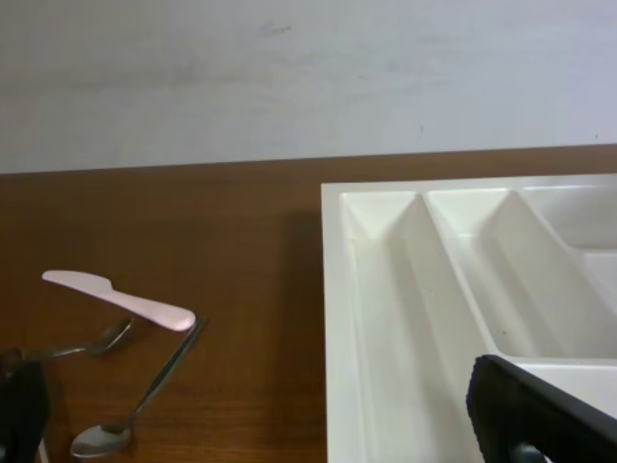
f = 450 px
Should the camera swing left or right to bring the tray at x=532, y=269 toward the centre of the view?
Right
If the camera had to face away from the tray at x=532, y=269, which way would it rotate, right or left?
Left
